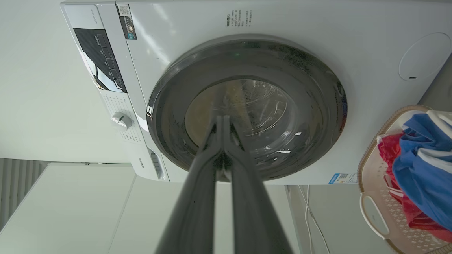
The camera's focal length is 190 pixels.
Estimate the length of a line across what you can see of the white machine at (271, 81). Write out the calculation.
Physical size ~ 81.8 cm
Edge pixels: (94, 81), (432, 81)
Apparent size = 432 - 94 = 338 px
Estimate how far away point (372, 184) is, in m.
0.53
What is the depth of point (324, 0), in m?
0.34
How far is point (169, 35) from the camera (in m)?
0.39
